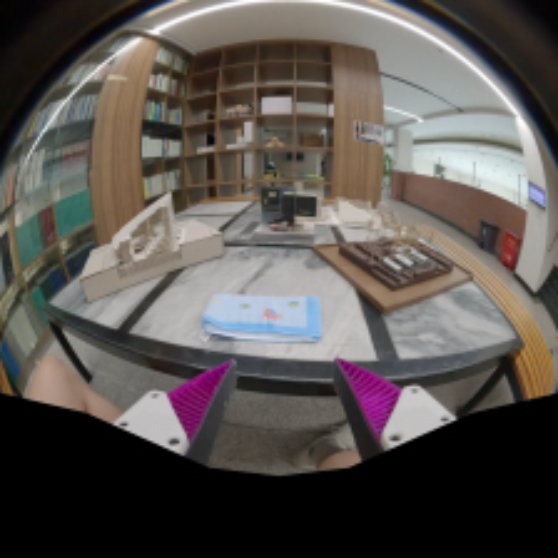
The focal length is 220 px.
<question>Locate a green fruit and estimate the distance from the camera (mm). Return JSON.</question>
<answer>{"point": null, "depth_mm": null}</answer>
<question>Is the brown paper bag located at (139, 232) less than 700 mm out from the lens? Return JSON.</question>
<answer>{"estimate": null}</answer>
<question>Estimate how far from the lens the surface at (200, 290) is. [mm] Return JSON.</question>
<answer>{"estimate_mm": 581}</answer>
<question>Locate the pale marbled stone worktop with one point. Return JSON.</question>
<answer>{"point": [150, 325]}</answer>
